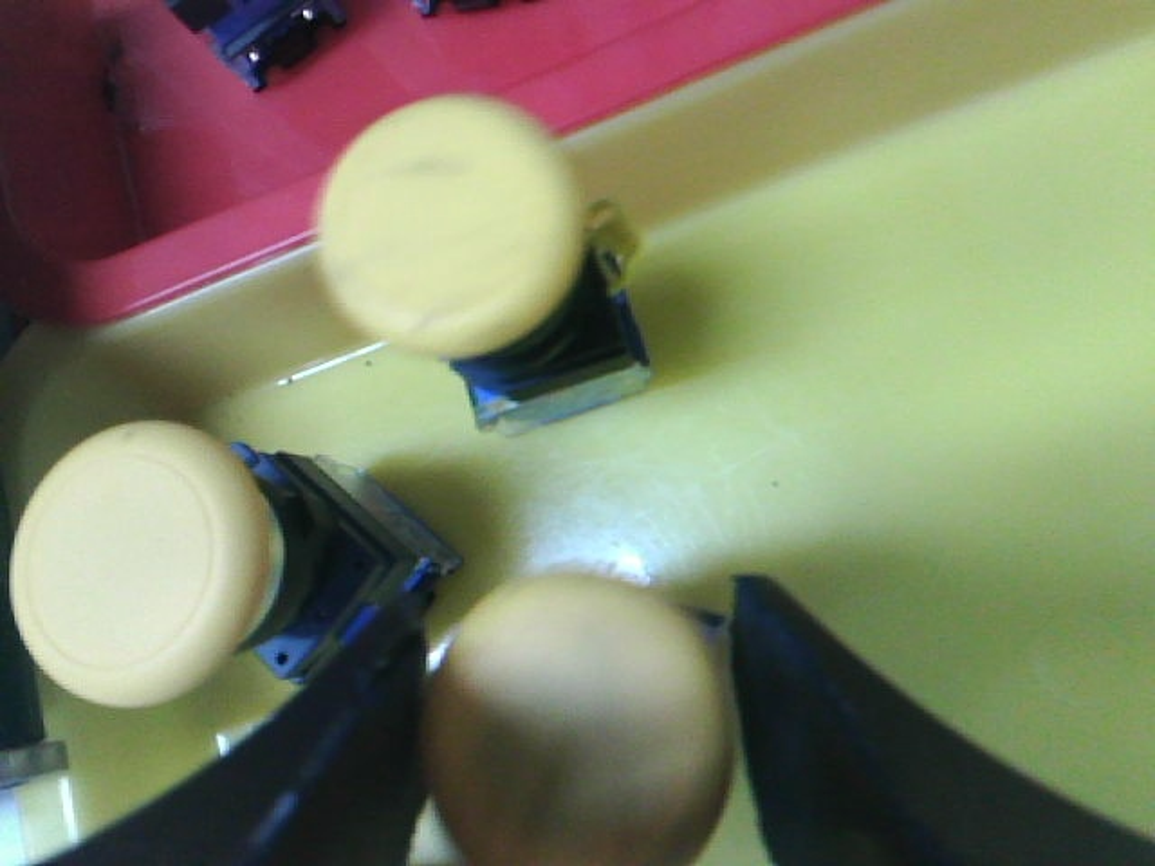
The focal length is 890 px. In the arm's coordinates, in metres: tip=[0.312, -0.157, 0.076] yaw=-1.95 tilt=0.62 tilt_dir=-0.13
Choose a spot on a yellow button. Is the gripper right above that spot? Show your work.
Yellow button: pixel (578, 718)
Spot straight below the gripper: (594, 656)
Gap right in the image ≈ 0.002 m
Gap up in the image ≈ -0.006 m
Image right, in the arm's axes = (cos(yaw), sin(yaw)) = (cos(-1.95), sin(-1.95)) = (-0.370, -0.929)
Image up, in the arm's axes = (-sin(yaw), cos(yaw)) = (0.929, -0.370)
Move = gap right × image right + gap up × image up = 0.002 × (-0.370, -0.929) + (-0.006) × (0.929, -0.370) = (-0.006, 0.000) m
Goal = tip + move = (0.312, -0.157) + (-0.006, 0.000) = (0.306, -0.157) m
Length of the move = √((-0.006)² + 0.000²) = 0.006 m
Lined up (within 0.02 m)? 0.006 < 0.02, so yes
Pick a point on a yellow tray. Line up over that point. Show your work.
Yellow tray: pixel (939, 396)
Spot straight below the gripper: (594, 656)
Gap right in the image ≈ 0.060 m
Gap up in the image ≈ 0.047 m
Image right, in the arm's axes = (cos(yaw), sin(yaw)) = (cos(-1.95), sin(-1.95)) = (-0.370, -0.929)
Image up, in the arm's axes = (-sin(yaw), cos(yaw)) = (0.929, -0.370)
Move = gap right × image right + gap up × image up = 0.060 × (-0.370, -0.929) + 0.047 × (0.929, -0.370) = (0.021, -0.073) m
Goal = tip + move = (0.312, -0.157) + (0.021, -0.073) = (0.333, -0.230) m
Length of the move = √(0.021² + (-0.073)²) = 0.076 m
Lined up to begin with (within 0.02 m)? 0.076 ≥ 0.02, so no
